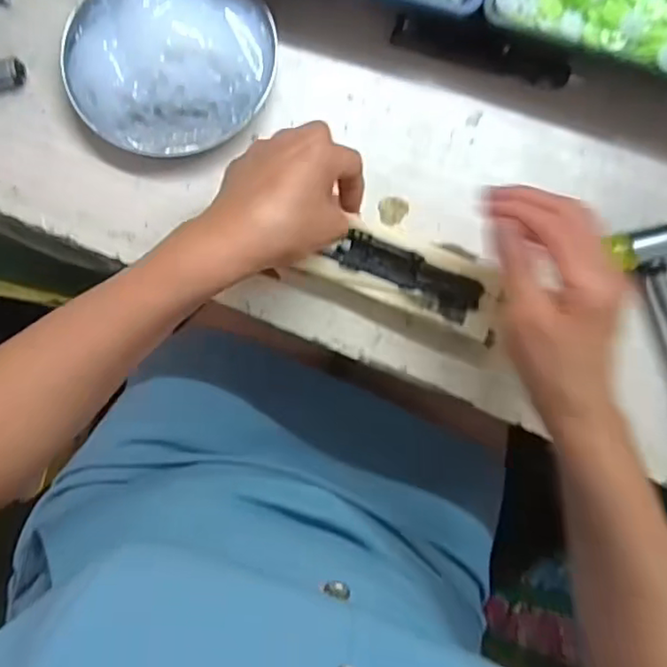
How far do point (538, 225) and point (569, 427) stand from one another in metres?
0.10

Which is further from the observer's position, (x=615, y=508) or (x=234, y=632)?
(x=615, y=508)

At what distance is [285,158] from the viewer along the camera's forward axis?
30.8 centimetres

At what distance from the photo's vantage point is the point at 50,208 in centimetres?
38.9

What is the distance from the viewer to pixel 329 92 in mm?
414

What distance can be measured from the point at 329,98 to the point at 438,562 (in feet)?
1.20

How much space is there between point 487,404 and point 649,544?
0.11 m

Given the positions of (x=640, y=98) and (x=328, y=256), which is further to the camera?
(x=640, y=98)

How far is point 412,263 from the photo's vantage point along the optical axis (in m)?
0.40

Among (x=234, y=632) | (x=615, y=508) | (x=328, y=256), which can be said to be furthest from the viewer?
(x=328, y=256)

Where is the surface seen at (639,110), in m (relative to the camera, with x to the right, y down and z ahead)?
(0.204, -0.157, 0.436)

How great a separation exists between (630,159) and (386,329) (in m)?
0.20

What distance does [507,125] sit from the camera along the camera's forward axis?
0.43m

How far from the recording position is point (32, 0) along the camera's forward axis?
385 millimetres

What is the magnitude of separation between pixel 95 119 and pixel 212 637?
1.000 feet

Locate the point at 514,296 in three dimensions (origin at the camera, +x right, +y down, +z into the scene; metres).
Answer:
(0.089, -0.024, 0.337)

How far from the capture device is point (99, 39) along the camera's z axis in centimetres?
37.3

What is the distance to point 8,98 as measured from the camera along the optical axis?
15.12 inches

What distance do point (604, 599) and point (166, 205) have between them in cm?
32.2

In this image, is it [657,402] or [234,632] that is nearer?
[234,632]

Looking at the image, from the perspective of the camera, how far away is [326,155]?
319mm

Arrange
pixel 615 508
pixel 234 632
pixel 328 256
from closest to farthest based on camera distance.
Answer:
pixel 234 632
pixel 615 508
pixel 328 256

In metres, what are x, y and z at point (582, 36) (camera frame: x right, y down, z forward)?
(0.153, -0.188, 0.385)
